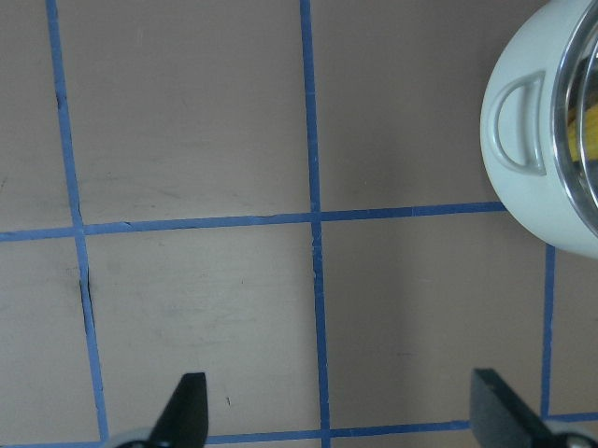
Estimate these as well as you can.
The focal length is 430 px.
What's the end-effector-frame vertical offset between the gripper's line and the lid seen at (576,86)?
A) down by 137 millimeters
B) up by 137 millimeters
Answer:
B
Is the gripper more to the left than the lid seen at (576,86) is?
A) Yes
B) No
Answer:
A
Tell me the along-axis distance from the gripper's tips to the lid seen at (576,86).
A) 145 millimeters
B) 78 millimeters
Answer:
A
